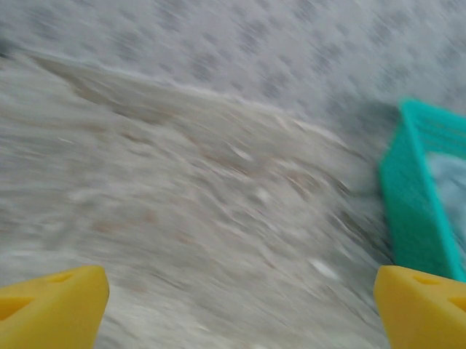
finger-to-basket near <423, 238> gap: 0.266 m.
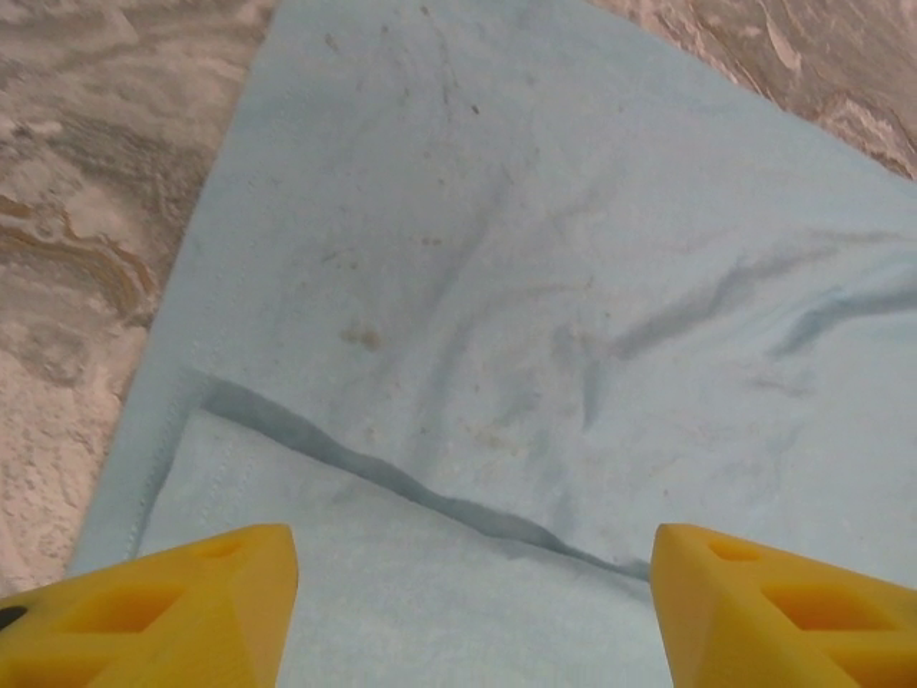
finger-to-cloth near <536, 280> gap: 0.138 m.
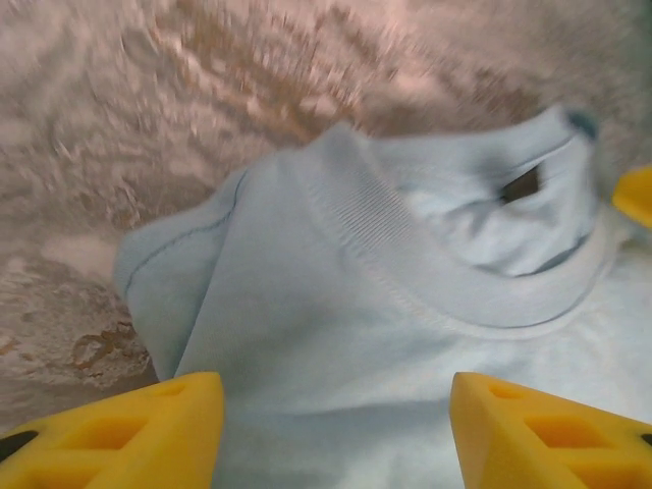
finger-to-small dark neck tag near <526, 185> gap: 0.132 m.
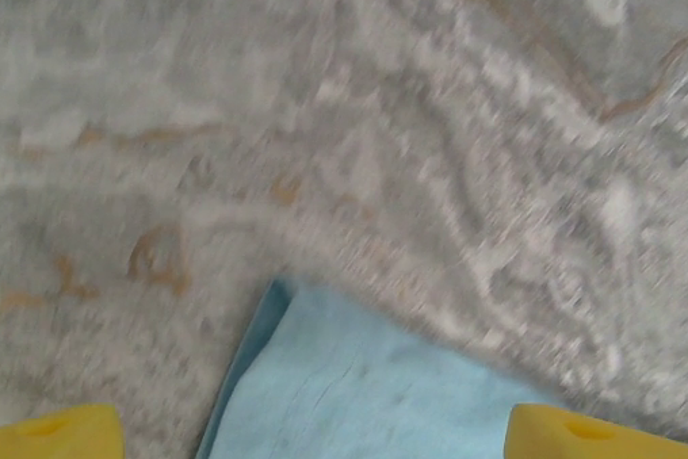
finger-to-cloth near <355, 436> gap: 0.047 m.
